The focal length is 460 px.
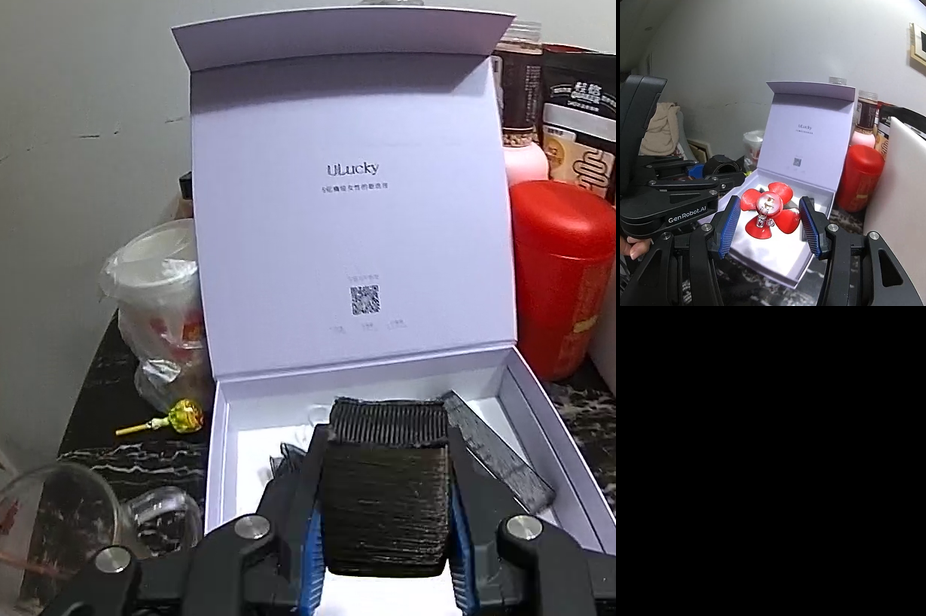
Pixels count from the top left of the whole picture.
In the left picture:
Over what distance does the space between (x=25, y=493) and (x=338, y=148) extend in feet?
0.95

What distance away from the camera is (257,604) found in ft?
0.21

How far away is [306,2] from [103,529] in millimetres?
457

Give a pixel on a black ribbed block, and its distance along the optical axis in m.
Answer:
(385,488), 0.084 m

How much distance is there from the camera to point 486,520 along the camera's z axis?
0.250 feet

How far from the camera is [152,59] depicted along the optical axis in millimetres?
412

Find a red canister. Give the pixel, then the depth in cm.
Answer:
(561, 277), 29.7 cm

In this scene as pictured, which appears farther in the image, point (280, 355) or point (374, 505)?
point (280, 355)

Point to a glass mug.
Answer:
[46, 532]

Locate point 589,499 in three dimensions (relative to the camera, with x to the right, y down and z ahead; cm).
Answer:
(16.2, 11.4, 21.8)

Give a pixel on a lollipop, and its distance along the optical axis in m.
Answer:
[174, 416], 0.353 m

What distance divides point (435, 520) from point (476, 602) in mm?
21

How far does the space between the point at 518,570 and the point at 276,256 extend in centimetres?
26.8

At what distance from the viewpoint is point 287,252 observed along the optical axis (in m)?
0.31

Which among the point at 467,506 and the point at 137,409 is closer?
the point at 467,506

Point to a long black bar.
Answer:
(497, 463)

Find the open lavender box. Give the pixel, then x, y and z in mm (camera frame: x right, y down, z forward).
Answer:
(567,457), at (160, 95, 246)

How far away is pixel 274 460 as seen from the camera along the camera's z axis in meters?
0.31

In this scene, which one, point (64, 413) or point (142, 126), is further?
point (64, 413)

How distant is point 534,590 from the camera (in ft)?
0.19

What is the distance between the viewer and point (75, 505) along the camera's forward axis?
0.21m

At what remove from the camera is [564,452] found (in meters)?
0.25

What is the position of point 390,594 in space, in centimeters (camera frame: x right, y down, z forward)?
(4.3, 17.1, 23.5)
